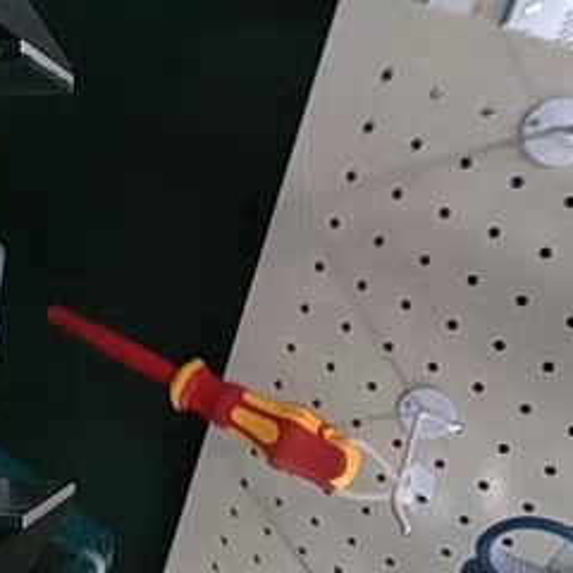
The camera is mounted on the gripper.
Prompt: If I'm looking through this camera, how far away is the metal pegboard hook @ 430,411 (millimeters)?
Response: About 318 millimetres

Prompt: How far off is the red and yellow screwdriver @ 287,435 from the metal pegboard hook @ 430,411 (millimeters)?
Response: About 111 millimetres

